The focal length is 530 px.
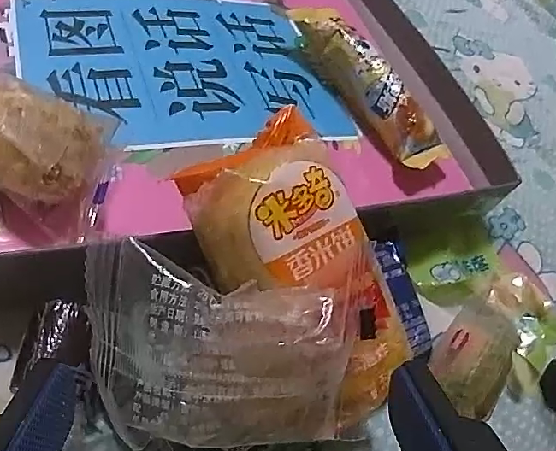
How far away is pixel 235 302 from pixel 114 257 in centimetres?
2.9

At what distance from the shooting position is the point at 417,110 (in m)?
0.266

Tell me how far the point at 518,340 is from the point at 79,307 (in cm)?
18.7

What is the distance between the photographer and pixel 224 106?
246mm

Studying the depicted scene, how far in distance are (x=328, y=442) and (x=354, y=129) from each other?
164mm

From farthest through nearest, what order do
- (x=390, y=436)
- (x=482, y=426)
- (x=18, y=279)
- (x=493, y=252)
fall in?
(x=493, y=252) → (x=390, y=436) → (x=18, y=279) → (x=482, y=426)

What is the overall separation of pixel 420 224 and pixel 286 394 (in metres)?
0.148

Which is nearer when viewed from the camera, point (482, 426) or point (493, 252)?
point (482, 426)

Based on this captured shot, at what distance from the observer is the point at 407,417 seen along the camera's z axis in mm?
105

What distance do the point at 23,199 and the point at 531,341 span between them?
8.61 inches

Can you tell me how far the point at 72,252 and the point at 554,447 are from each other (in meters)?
0.235

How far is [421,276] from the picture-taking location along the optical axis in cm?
23.8

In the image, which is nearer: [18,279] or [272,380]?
[272,380]

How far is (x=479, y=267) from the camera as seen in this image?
275 millimetres

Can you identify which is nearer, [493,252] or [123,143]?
[123,143]

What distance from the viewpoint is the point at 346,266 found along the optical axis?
155 millimetres

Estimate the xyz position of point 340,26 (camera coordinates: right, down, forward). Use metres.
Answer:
(0.036, -0.110, 0.276)

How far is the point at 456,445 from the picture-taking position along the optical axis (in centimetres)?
8.6

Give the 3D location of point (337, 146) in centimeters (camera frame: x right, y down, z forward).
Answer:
(3.0, -4.0, 26.5)

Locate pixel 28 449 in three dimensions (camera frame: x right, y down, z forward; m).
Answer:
(-0.046, 0.042, 0.084)

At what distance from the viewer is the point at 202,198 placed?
15.3 cm

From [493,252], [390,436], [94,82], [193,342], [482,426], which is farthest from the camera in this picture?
[493,252]

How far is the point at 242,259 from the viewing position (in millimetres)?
150
